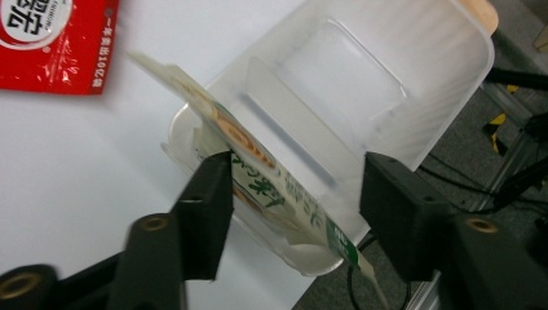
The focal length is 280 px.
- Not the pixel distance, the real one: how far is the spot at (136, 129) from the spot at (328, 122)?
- 17.7 cm
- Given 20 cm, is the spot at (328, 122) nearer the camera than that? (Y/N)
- N
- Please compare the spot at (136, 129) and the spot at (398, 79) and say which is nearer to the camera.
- the spot at (136, 129)
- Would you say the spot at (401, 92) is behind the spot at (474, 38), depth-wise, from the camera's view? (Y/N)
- Y
